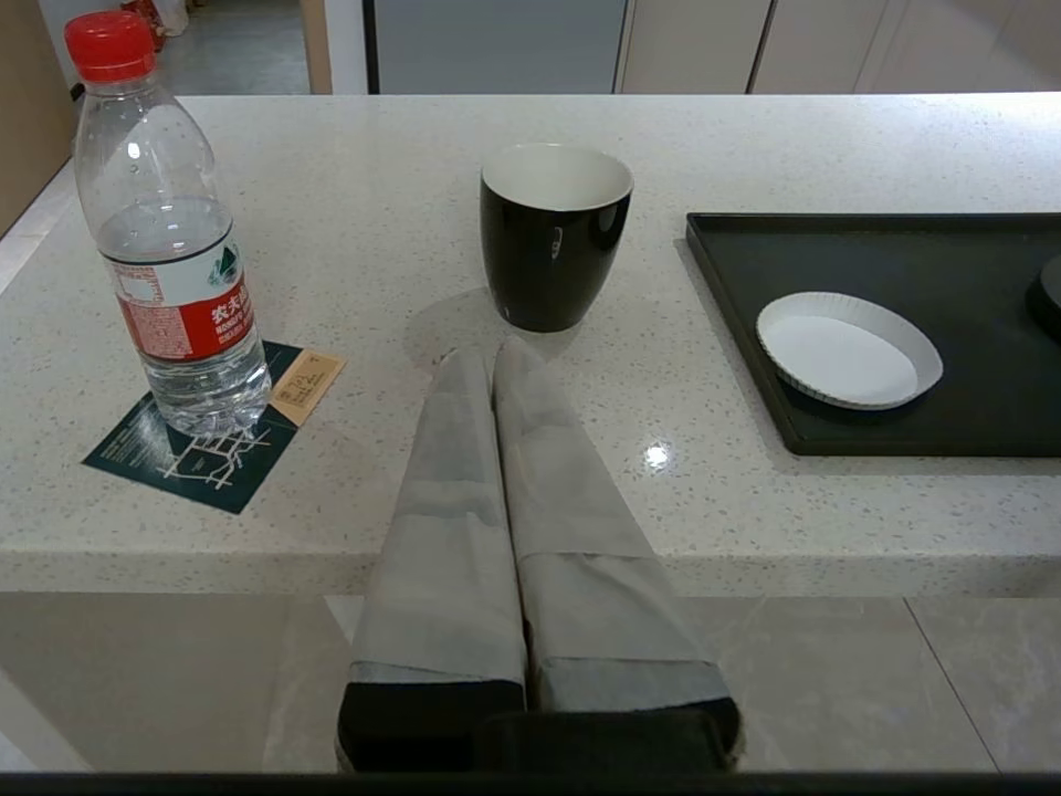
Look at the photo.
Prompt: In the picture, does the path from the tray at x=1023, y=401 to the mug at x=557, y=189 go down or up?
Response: up

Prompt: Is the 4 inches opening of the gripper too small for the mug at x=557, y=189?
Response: No.

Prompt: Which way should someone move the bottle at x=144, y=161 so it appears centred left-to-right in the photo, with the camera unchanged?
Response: right

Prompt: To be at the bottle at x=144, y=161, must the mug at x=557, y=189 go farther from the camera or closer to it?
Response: closer

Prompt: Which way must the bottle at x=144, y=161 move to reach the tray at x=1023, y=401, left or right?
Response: right

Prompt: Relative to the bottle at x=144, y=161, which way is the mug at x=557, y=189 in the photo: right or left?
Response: right

